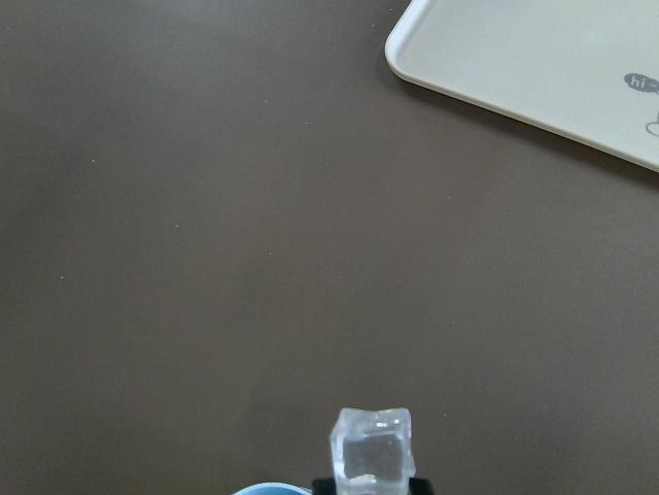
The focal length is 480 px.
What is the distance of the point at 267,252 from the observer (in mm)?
369

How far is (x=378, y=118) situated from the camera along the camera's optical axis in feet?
1.319

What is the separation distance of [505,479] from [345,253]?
18.1 centimetres

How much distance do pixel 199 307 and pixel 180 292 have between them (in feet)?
0.067

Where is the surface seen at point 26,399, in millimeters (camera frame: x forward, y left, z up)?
(350, 224, -113)

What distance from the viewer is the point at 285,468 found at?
31.0 centimetres

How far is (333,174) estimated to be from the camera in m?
0.388

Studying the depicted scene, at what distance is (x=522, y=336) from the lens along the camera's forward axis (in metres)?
0.321

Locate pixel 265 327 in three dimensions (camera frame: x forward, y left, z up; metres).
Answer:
(0.347, 0.048, -0.059)

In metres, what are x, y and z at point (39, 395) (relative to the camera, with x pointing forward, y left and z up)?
(0.350, 0.214, -0.110)

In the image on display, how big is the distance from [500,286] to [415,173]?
0.109 meters

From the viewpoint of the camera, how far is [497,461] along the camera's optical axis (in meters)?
0.295

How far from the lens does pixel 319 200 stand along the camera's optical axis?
1.247 ft

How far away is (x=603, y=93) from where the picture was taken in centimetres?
38.1

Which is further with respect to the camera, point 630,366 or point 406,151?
point 406,151

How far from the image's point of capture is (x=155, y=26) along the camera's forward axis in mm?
479

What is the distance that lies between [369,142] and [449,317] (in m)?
0.157

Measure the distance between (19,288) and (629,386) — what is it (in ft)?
1.490

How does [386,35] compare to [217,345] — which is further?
[386,35]

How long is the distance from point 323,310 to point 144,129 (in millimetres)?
239

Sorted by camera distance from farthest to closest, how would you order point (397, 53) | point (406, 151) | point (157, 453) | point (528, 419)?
point (397, 53) → point (406, 151) → point (157, 453) → point (528, 419)

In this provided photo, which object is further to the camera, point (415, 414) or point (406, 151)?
point (406, 151)

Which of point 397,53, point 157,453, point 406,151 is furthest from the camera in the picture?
point 397,53
